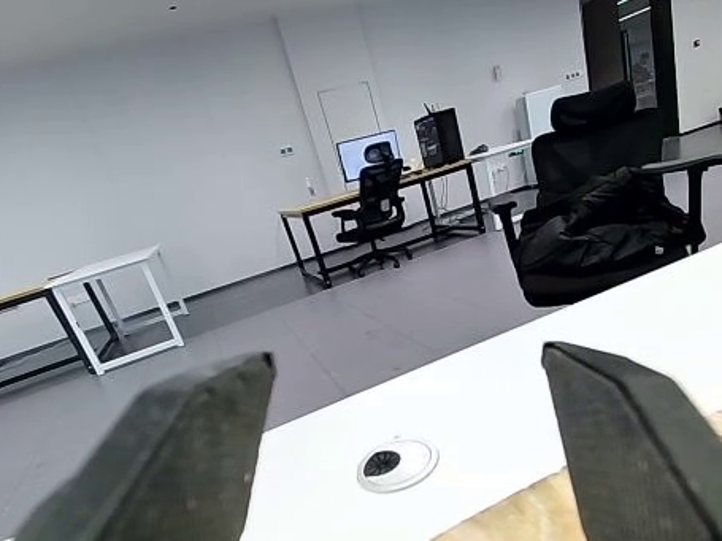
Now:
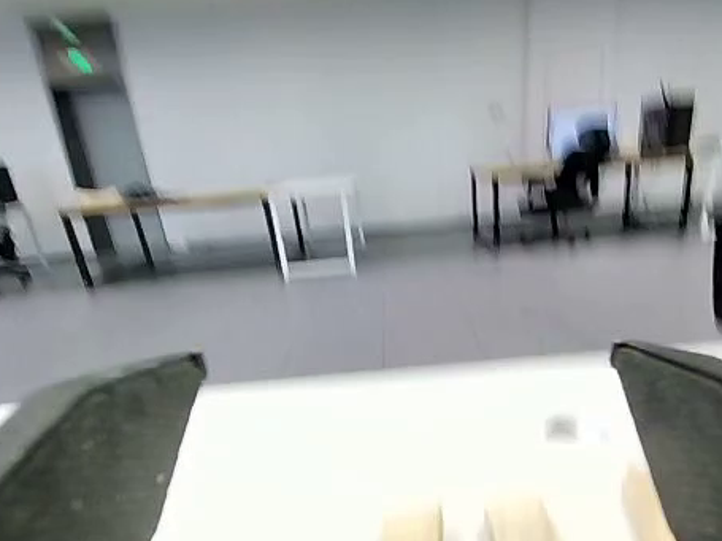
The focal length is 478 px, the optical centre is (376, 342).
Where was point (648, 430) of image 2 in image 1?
on the gripper
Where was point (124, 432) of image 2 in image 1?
on the gripper
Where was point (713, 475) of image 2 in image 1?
on the gripper
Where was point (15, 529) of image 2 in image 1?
on the gripper
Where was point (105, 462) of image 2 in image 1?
on the gripper
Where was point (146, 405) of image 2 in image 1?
on the gripper
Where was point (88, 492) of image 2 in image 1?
on the gripper
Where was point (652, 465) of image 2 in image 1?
on the gripper
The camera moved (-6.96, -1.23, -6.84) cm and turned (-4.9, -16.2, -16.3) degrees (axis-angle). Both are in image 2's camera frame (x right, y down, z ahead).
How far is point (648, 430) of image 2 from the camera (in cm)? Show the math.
Same point in image 1: it moves with the camera, so can't triangulate
Estimated depth ≈ 8.6 cm
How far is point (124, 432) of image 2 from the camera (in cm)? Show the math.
Same point in image 1: it moves with the camera, so can't triangulate
Estimated depth ≈ 7.1 cm
